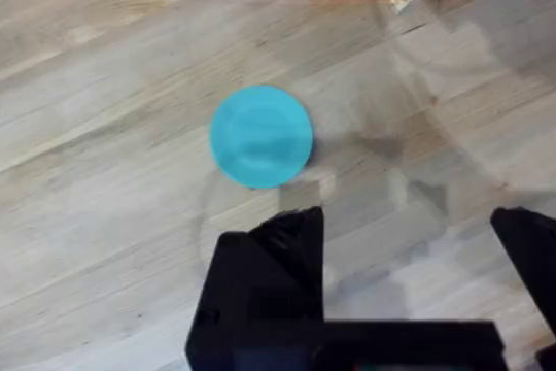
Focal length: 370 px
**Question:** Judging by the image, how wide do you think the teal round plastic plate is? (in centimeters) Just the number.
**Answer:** 11.6

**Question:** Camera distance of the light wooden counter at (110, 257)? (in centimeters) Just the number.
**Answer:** 42.4

